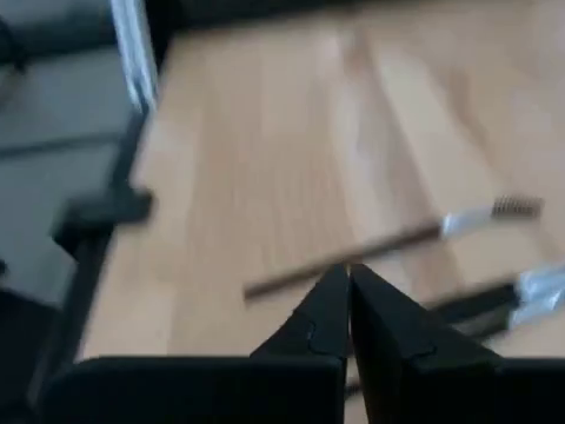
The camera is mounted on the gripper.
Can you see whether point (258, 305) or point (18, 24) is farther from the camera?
point (18, 24)
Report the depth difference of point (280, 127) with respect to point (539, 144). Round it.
5cm
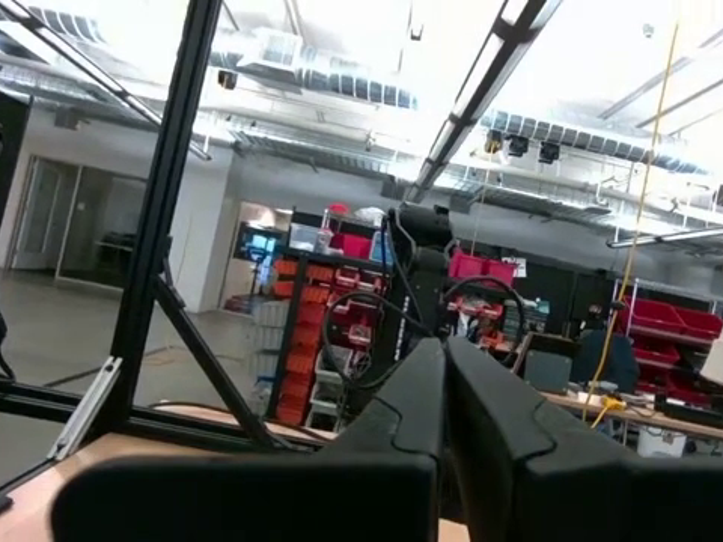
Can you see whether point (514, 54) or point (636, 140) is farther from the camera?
point (636, 140)
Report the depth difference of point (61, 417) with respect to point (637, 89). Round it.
-293cm
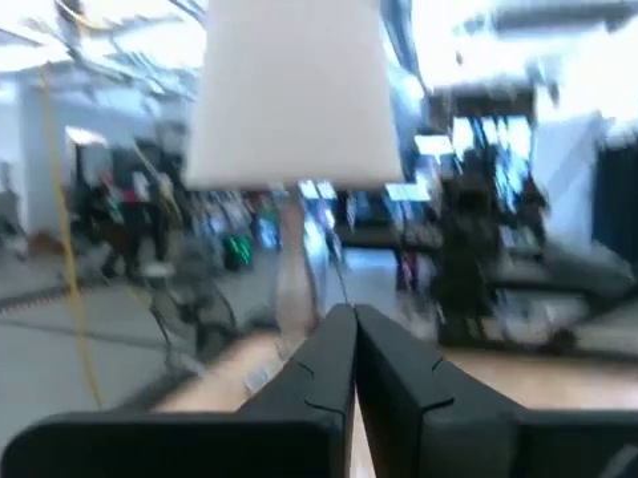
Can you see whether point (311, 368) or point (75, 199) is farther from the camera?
point (75, 199)
